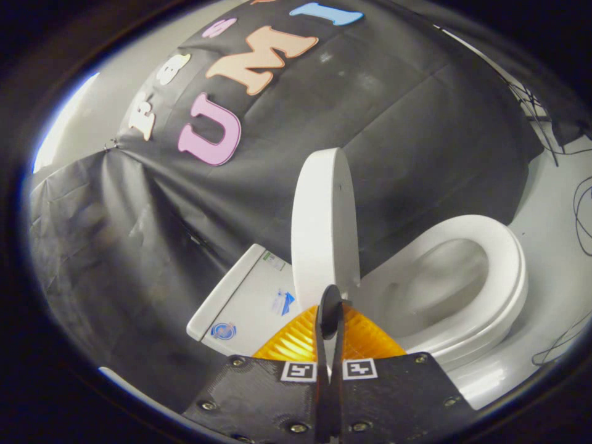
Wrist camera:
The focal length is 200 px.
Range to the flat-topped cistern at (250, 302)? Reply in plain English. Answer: It's about 17.0 in away.
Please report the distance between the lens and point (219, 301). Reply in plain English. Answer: 15.5 in from the camera.
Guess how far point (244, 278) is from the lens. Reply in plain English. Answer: Point (244, 278) sits about 18.8 in away.
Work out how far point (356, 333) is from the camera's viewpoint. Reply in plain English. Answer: The depth is 3.7 in.
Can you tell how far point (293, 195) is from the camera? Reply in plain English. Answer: Roughly 28.8 in from the viewpoint.
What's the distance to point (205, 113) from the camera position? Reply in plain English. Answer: I'd say 26.2 in.
